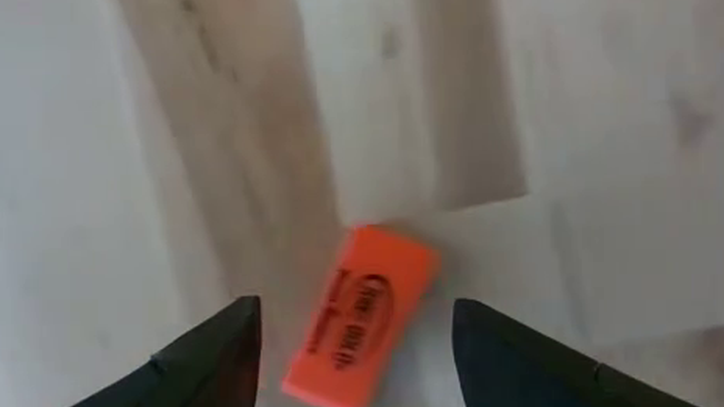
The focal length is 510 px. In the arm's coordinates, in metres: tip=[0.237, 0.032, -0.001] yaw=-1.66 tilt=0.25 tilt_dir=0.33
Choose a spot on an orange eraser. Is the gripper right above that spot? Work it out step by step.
Orange eraser: pixel (361, 322)
Where the gripper would land: (367, 311)
Offset right in the image ≈ -0.002 m
Offset up in the image ≈ -0.003 m
Image right, in the arm's axes = (cos(yaw), sin(yaw)) = (cos(-1.66), sin(-1.66)) = (-0.089, -0.996)
Image up, in the arm's axes = (-sin(yaw), cos(yaw)) = (0.996, -0.089)
Move = offset right * image right + offset up * image up = -0.002 * (-0.089, -0.996) + (-0.003) * (0.996, -0.089) = (-0.003, 0.002) m
Goal = tip + move = (0.237, 0.032) + (-0.003, 0.002) = (0.234, 0.034) m
Length of the move = sqrt((-0.003)^2 + 0.002^2) = 0.004 m
Lined up (within 0.02 m)? 0.004 < 0.02, so yes
